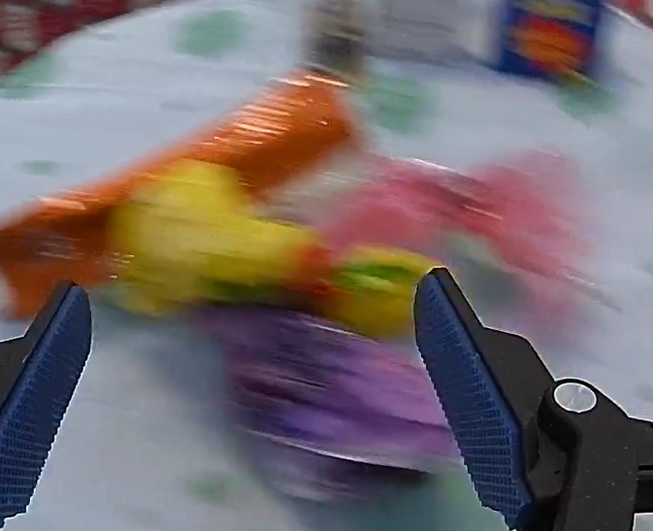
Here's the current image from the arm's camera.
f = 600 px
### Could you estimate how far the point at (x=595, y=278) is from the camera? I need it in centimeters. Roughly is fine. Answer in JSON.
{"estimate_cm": 24}

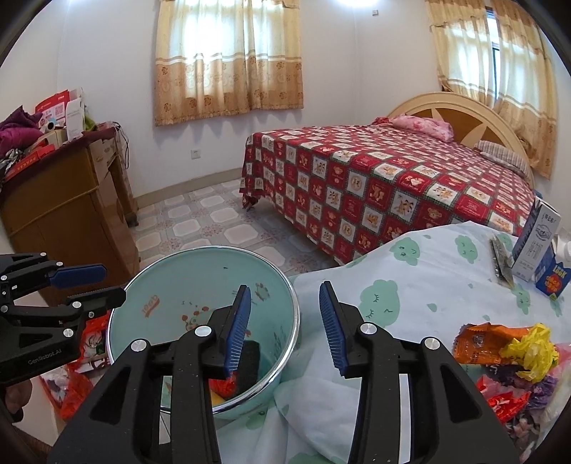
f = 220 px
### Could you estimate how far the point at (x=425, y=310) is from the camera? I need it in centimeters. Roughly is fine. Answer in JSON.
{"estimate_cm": 18}

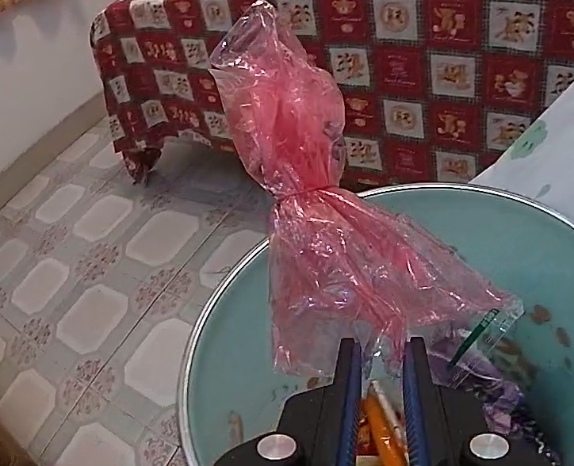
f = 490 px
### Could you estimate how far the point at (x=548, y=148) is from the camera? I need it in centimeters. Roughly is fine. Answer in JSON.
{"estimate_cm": 33}

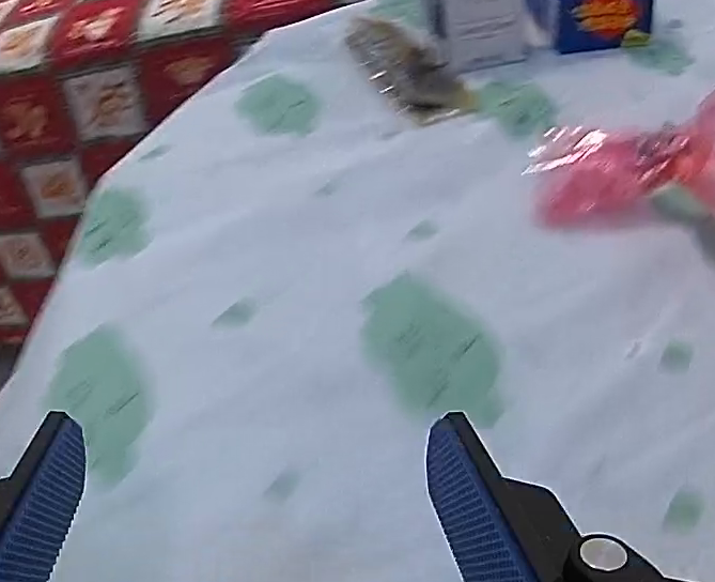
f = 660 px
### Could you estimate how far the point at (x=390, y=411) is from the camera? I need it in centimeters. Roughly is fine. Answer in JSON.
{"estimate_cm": 22}

